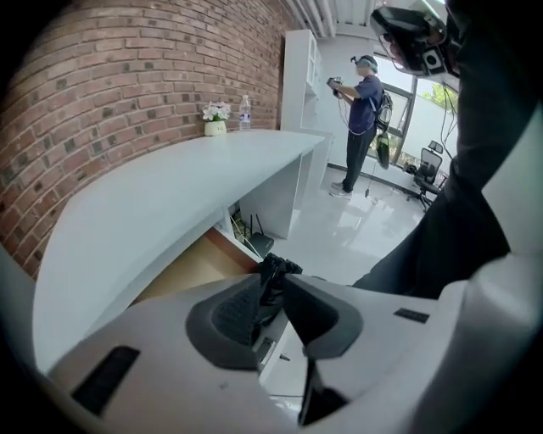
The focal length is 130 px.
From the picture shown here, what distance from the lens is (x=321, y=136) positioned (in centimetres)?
121.6

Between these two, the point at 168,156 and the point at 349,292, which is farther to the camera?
the point at 168,156

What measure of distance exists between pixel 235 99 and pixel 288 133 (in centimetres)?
46.9

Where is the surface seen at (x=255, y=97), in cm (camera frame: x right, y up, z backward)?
(-14.0, 102.7, -87.4)

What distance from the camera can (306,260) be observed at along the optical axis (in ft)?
2.918

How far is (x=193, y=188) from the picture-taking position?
16.8 cm

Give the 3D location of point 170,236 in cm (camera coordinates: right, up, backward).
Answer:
(-10.2, -2.3, -10.7)

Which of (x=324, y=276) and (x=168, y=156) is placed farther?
(x=324, y=276)

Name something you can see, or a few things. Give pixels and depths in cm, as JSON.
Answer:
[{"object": "bottle", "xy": [246, 110], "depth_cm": 62.0}, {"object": "flower pot", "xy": [215, 125], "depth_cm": 57.7}]

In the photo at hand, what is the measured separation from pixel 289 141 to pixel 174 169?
1.414ft

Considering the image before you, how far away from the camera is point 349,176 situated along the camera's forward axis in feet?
4.761

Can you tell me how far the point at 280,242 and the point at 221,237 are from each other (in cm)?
76.2

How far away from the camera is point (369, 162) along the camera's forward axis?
2.115 m

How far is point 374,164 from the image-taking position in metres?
2.086

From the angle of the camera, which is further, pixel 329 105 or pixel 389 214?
pixel 329 105

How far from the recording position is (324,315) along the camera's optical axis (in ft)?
0.202

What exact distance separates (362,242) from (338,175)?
1.558 metres

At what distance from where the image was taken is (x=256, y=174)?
211mm
